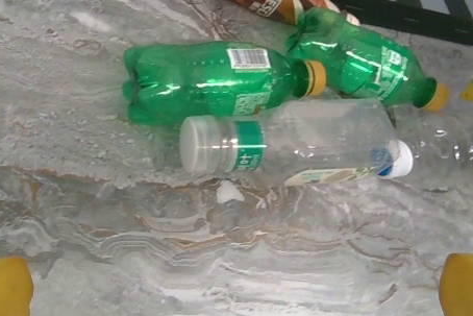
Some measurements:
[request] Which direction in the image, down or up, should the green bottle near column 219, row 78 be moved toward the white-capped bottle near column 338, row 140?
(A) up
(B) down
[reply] B
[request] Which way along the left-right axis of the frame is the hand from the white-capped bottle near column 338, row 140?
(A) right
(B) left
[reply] B
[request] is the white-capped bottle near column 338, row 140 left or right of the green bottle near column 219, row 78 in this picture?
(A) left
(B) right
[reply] B
